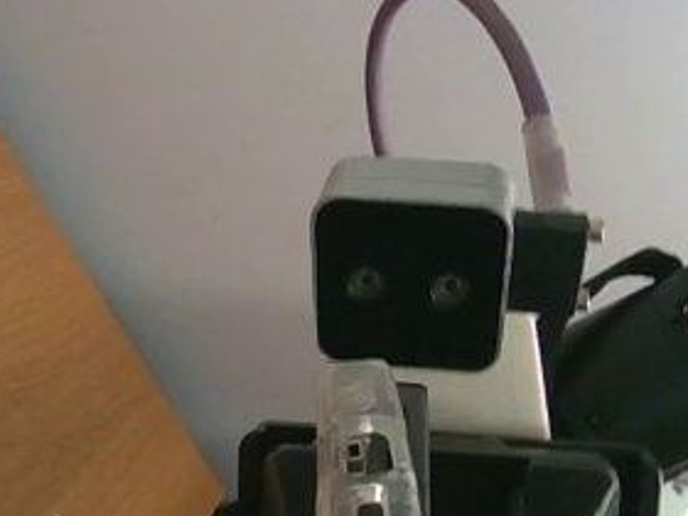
1. i need the depth for the surface at (133, 158)
Answer in centimetres. Answer in a sentence.
That's 79.5 centimetres.
2. What's the camera depth reading for the surface at (559, 355)? Answer in centimetres. Tell me briefly.
About 29.8 centimetres from the camera.
3. What's the depth to the surface at (495, 202)? Answer in centimetres. Answer in a sentence.
Its depth is about 20.3 centimetres.
4. I want to know how far the surface at (627, 318) is from the camera. Answer in centimetres. Answer in a sentence.
It's 29.5 centimetres away.
